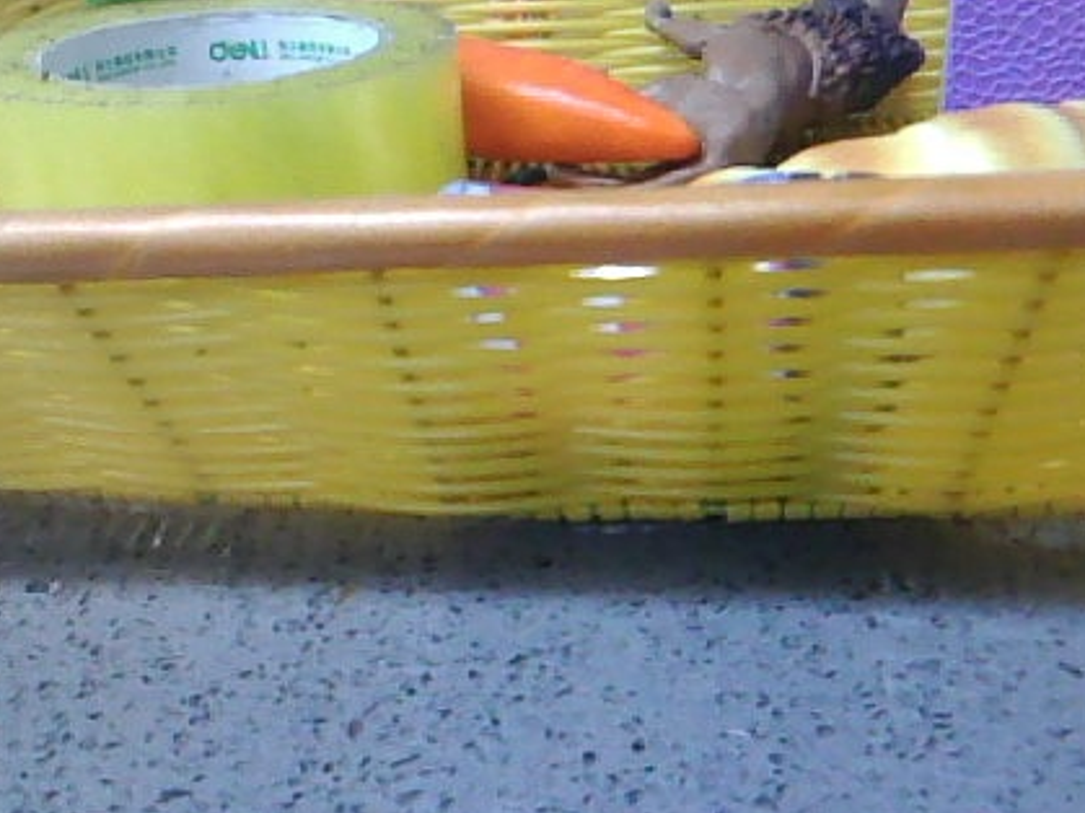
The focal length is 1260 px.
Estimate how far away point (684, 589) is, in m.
0.220
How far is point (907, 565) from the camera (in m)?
0.223
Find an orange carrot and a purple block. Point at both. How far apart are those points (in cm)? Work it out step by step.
Orange carrot: at (565, 110), depth ≈ 33.3 cm
Purple block: at (1081, 53), depth ≈ 30.4 cm
Difference in the image plane ≈ 12.4 cm
Depth difference = 33.3 - 30.4 = 2.9 cm
Total distance = sqrt(difference in the image plane^2 + depth difference^2) = sqrt(12.4^2 + 2.9^2) = 12.7 cm
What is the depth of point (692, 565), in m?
0.225
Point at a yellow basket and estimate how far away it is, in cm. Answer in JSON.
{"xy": [630, 358], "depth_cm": 18.4}
